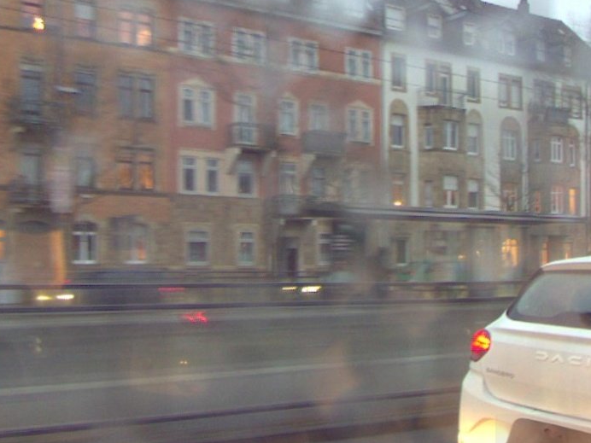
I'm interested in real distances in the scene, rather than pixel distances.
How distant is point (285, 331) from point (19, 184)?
24971 millimetres

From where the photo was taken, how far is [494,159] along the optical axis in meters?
59.3

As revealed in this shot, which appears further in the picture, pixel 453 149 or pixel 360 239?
pixel 453 149

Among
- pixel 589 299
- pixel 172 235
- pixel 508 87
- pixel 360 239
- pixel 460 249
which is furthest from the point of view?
pixel 508 87

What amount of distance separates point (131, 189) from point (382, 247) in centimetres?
2215

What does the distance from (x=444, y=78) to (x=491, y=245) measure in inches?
1254

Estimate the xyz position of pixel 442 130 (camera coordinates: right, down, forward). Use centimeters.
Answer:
(909, -550, 5489)

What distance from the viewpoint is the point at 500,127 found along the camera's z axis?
60.4m

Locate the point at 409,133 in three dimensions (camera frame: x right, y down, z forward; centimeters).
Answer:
(693, -530, 5418)

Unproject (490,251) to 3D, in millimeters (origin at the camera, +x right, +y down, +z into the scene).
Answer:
(5831, 880, 26600)

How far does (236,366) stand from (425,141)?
4960 centimetres

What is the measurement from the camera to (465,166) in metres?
57.5

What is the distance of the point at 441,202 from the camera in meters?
54.1

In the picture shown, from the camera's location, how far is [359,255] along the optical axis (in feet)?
70.6

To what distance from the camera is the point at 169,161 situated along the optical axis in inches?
1681

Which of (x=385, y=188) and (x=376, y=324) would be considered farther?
(x=385, y=188)

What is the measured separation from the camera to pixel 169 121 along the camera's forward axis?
4277cm

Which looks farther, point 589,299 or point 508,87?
point 508,87

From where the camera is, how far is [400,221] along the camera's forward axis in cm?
5367

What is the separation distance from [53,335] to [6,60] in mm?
35345

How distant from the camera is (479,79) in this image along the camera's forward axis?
192 ft

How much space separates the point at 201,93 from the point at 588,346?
41572 millimetres

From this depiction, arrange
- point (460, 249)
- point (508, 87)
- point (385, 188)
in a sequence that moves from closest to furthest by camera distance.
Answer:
point (460, 249) < point (385, 188) < point (508, 87)
